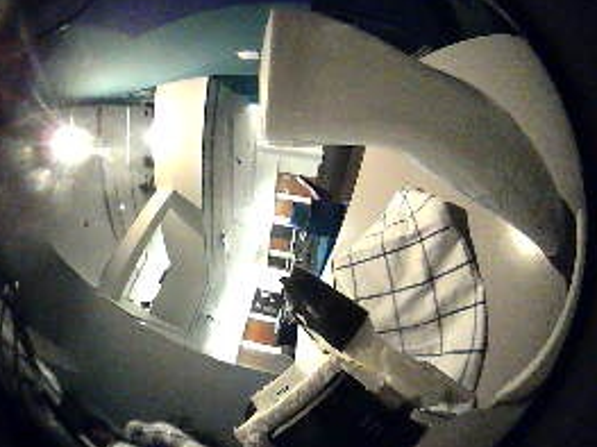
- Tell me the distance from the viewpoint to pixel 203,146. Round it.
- ~10ft
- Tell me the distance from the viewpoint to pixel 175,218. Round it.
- ~11ft
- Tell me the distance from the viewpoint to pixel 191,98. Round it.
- ~8ft
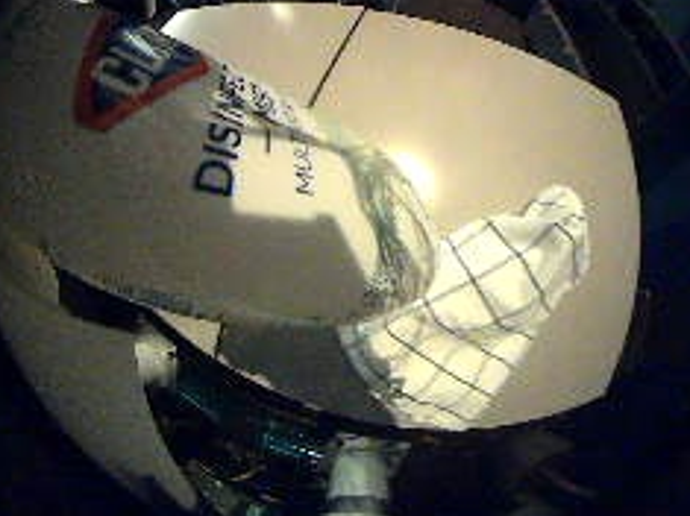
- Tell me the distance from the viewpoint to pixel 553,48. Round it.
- ~2ft
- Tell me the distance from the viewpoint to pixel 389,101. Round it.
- ~1ft
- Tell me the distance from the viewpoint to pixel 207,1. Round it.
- ~3ft
